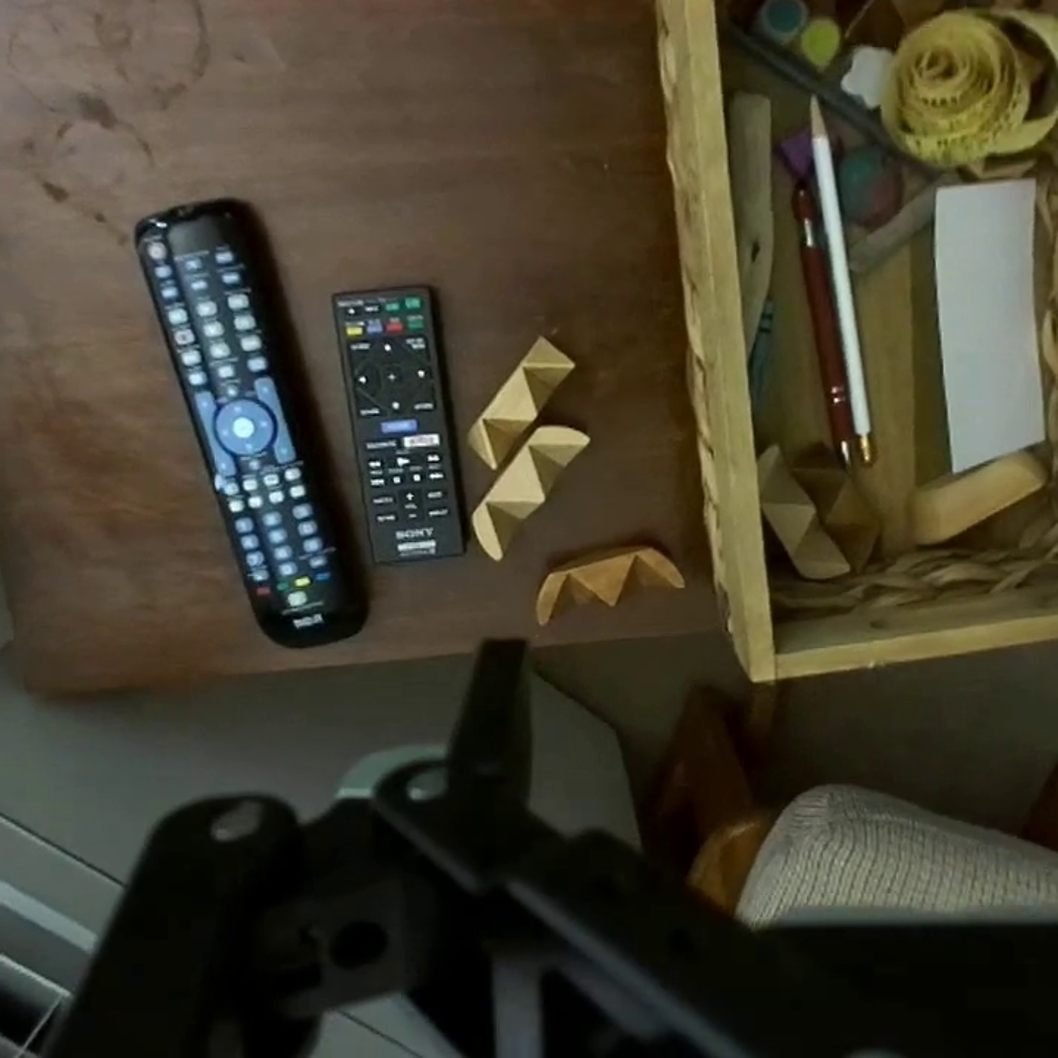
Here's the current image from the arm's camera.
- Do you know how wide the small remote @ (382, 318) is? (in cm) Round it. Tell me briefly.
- The span of the small remote @ (382, 318) from edge to edge is 5 centimeters.
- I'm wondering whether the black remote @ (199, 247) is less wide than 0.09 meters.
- yes
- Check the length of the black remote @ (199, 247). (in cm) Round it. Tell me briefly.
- The object referred to as the black remote @ (199, 247) is roughly 21 centimeters long.
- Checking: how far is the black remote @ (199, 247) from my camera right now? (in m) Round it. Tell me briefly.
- Seen from the camera, the black remote @ (199, 247) lies at a depth of 0.48 meters.
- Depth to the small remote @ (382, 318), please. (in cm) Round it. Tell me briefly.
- The depth of the small remote @ (382, 318) is 50 centimeters.
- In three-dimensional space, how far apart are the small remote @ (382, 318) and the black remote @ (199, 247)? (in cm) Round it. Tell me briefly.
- A string stretched from the small remote @ (382, 318) to the black remote @ (199, 247) would measure 8 centimeters.
